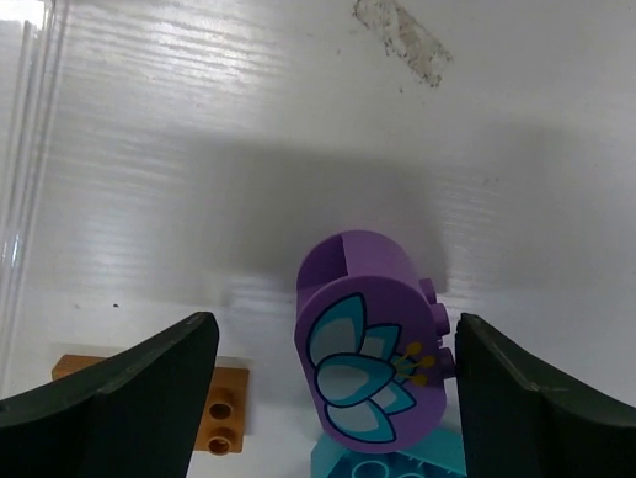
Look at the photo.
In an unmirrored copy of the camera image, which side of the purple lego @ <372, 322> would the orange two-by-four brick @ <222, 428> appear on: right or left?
Left

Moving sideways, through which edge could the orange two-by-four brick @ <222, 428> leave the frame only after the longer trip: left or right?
Right

